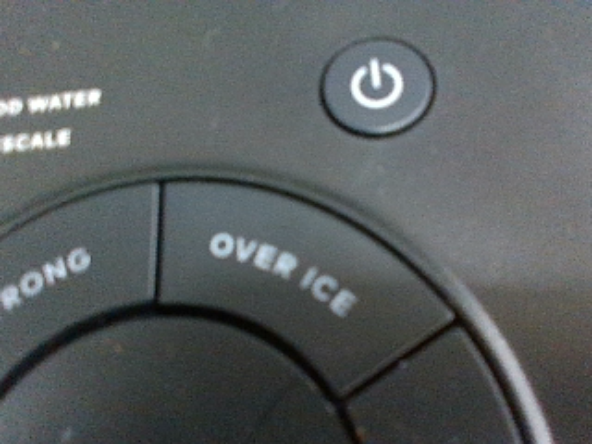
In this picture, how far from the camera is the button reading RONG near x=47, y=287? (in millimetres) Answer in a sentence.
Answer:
The button reading RONG near x=47, y=287 sits about 57 mm away.
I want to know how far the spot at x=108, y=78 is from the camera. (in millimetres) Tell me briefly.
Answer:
About 66 mm.
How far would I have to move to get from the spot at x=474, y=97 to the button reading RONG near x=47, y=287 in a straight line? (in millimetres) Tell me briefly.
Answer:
48 mm or so.
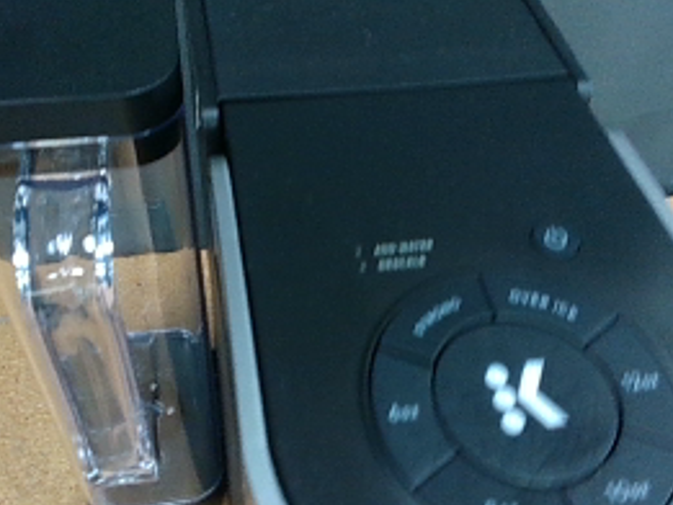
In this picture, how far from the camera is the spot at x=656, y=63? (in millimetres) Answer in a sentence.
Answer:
The spot at x=656, y=63 sits about 607 mm away.
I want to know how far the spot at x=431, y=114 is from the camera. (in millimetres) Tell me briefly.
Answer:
About 231 mm.
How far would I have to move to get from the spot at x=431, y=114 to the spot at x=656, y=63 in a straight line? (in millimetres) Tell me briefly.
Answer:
444 mm or so.
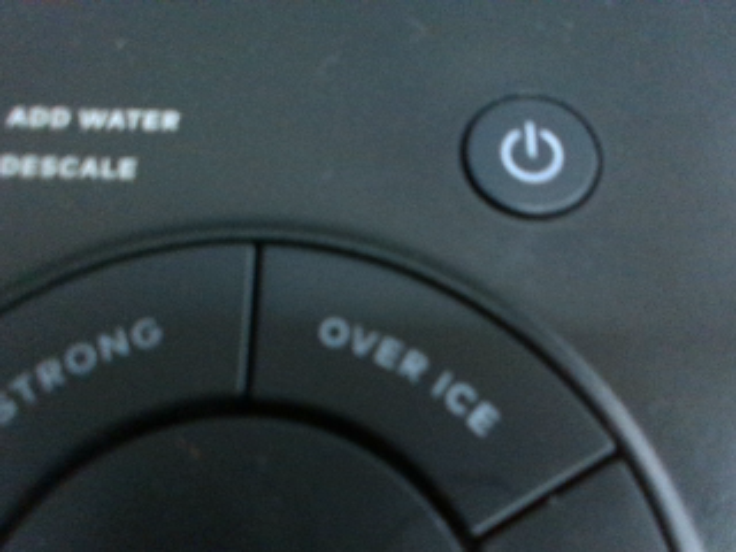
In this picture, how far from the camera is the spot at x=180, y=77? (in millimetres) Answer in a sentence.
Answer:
The spot at x=180, y=77 sits about 64 mm away.
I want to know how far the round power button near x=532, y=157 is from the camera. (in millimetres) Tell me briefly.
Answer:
About 63 mm.
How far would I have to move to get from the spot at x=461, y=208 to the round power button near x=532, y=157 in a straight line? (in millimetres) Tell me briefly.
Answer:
8 mm or so.
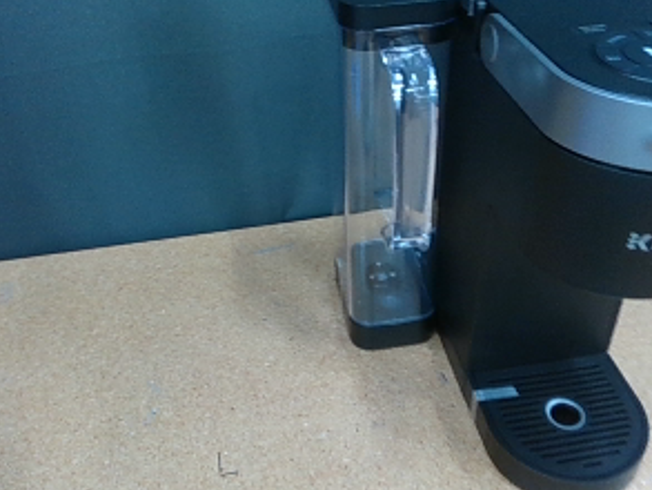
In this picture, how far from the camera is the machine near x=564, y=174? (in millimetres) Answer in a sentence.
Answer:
The machine near x=564, y=174 sits about 342 mm away.
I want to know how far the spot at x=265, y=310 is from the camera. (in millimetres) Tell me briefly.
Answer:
About 650 mm.
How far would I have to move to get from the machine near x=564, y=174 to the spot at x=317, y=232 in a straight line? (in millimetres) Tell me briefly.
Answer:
425 mm or so.
